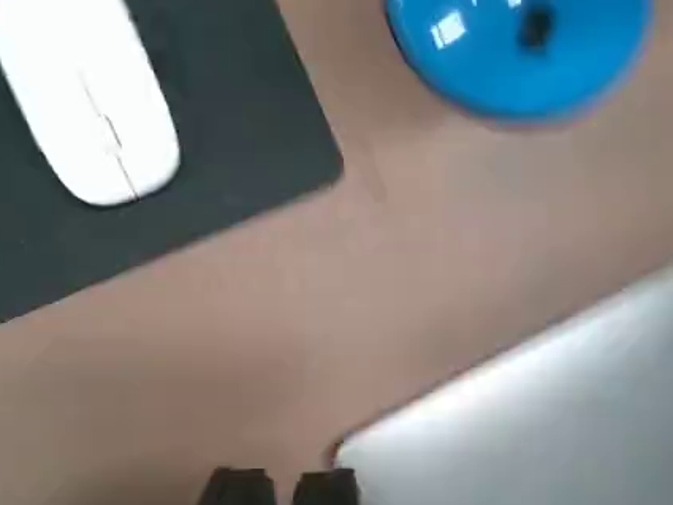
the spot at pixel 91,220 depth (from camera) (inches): 11
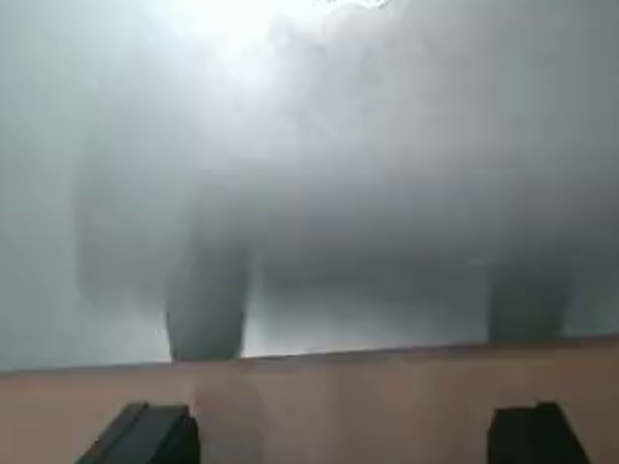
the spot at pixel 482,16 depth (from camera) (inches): 7
